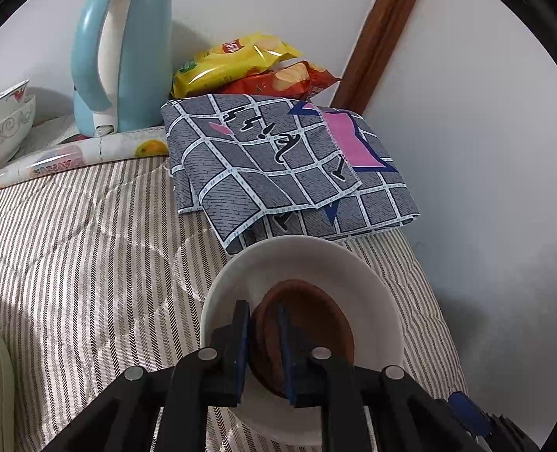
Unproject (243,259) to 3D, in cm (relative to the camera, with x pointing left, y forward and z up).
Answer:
(1.9, 13.1, -1.9)

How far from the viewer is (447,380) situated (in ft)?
0.56

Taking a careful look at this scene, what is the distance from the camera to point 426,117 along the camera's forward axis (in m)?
0.33

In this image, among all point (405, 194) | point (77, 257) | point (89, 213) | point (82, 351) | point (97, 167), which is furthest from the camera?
point (405, 194)

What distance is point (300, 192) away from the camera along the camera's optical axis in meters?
0.22

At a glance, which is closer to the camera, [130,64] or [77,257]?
[77,257]

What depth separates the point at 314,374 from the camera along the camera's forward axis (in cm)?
6.8

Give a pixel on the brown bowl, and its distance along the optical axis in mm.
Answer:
[314,323], 132 mm

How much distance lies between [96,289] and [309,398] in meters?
0.17

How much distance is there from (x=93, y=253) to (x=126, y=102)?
7.06 inches

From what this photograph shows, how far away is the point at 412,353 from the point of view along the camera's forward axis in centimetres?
18.4

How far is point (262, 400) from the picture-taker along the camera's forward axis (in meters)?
0.10

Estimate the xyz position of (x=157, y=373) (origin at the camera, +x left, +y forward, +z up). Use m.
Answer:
(0.042, 0.063, -0.051)

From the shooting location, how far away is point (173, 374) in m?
0.06

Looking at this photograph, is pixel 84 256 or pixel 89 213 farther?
pixel 89 213

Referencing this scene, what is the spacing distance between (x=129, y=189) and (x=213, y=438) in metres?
0.23

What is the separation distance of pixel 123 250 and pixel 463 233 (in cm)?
44.7

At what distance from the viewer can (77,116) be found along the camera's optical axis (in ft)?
0.67
